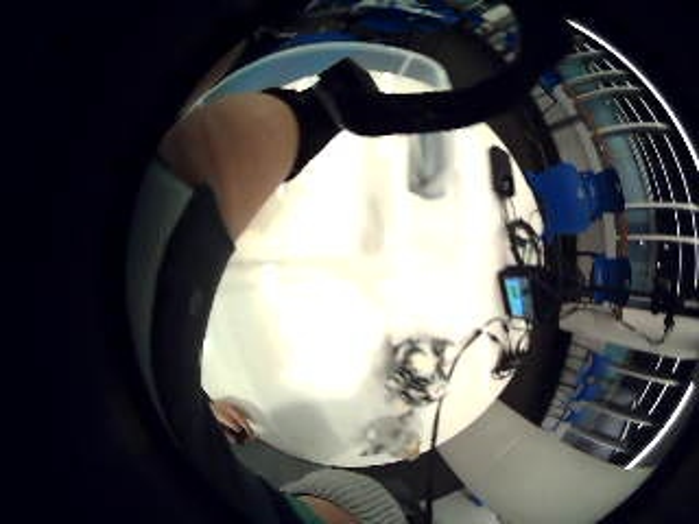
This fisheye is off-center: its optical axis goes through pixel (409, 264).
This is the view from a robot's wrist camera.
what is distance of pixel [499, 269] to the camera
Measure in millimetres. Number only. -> 380
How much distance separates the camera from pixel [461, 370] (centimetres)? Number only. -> 34.5
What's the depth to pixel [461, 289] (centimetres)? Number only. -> 33.5
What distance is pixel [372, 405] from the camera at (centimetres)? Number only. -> 27.0
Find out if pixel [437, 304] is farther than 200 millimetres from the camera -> Yes.
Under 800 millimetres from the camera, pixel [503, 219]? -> Yes.
